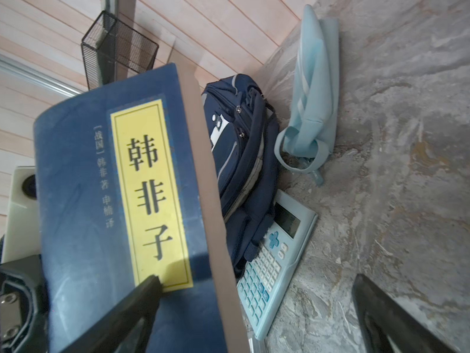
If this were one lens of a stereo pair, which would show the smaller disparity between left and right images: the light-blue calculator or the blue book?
The light-blue calculator.

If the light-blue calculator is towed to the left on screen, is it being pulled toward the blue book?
Yes.

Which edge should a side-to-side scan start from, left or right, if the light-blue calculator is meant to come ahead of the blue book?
Right.

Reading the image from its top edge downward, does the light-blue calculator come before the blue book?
No.

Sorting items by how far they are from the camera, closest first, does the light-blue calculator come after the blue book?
Yes.

